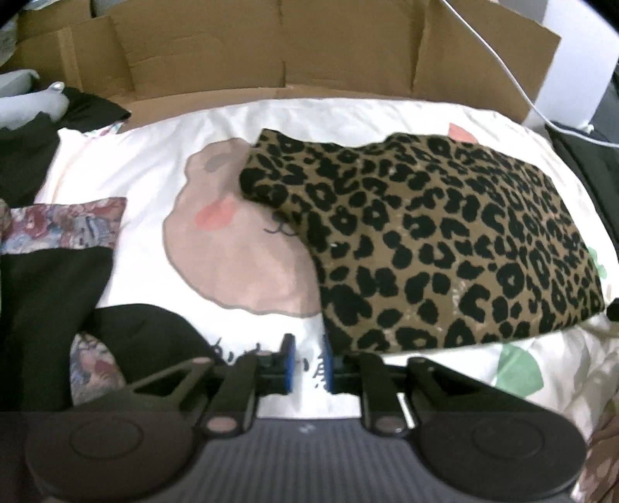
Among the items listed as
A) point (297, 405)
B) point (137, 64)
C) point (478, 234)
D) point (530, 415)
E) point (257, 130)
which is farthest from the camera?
point (137, 64)

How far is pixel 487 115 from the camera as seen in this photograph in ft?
1.069

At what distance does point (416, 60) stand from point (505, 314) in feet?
1.293

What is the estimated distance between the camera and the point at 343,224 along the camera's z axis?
205mm

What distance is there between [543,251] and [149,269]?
350 millimetres

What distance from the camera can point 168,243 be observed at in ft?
0.729

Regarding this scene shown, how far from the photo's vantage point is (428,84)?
1.169ft

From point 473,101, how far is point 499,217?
1.056 feet

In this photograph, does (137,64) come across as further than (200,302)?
Yes

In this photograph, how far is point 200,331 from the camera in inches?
7.41

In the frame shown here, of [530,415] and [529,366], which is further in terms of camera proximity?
[529,366]

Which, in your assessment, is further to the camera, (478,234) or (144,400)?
(478,234)

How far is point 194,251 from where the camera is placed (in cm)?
21.8

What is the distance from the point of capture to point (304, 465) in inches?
1.82

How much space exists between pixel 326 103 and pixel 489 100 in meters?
0.297

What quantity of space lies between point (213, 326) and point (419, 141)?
245mm

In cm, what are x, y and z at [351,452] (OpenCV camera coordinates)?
(0.9, 3.8, 5.0)

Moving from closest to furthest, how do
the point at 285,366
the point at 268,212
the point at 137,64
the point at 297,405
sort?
the point at 285,366 → the point at 297,405 → the point at 268,212 → the point at 137,64

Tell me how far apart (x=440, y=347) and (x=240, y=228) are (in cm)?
17.9

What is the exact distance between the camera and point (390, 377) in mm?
82

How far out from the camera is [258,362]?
92mm

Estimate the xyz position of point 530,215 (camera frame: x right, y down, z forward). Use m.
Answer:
(0.213, -0.054, 0.203)

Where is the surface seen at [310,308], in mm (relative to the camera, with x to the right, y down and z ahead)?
(2, 25, 197)
